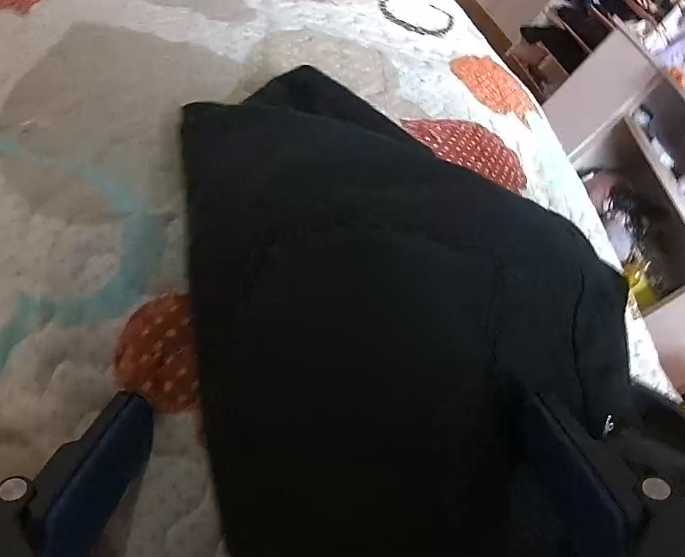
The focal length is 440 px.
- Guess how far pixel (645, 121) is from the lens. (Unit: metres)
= 1.192
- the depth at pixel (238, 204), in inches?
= 5.0
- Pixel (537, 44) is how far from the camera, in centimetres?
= 184.7
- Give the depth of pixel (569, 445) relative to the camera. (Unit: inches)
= 3.3
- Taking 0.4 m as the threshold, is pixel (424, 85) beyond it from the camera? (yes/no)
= No
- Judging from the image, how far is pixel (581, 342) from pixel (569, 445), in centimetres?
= 6.6
